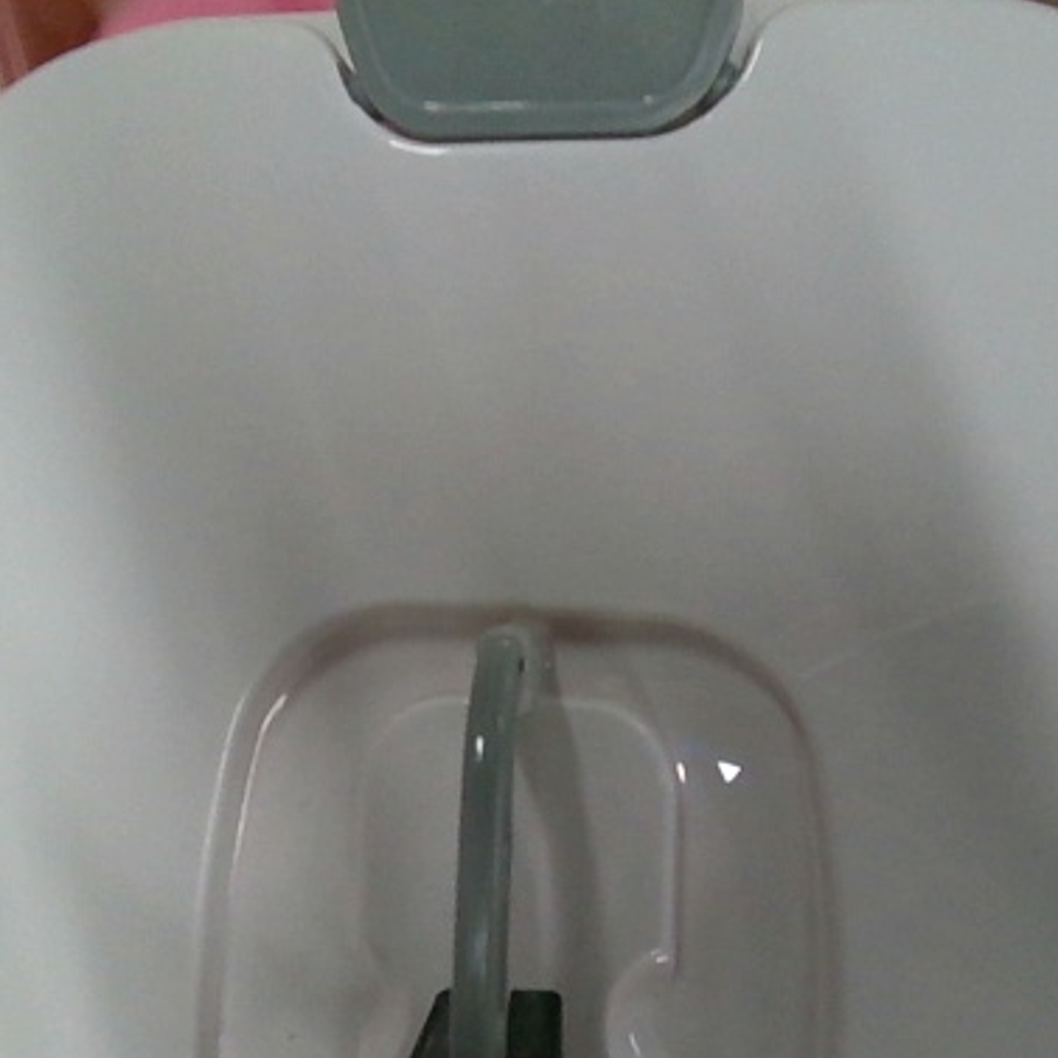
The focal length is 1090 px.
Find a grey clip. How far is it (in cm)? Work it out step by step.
Pixel: (467, 46)
Edge pixels: (349, 50), (728, 50)
Apparent span = 728 - 349 = 379 px
Real span ~ 5.7 cm
Distance = focal length * real span / apparent span = 1090 * 5.7 / 379 = 16.4 cm
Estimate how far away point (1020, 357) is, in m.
0.160
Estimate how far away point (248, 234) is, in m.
0.169
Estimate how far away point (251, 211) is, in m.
0.169
